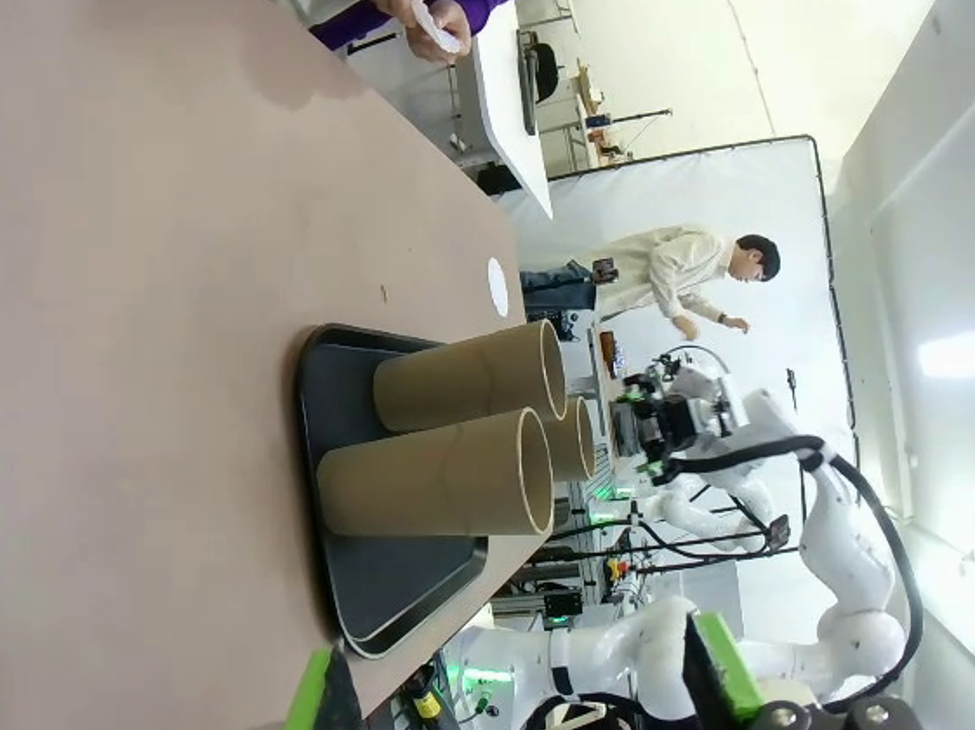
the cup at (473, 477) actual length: 168 millimeters
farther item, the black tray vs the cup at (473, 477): The black tray
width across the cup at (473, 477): 70 millimeters
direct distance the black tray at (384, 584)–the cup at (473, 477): 186 millimeters
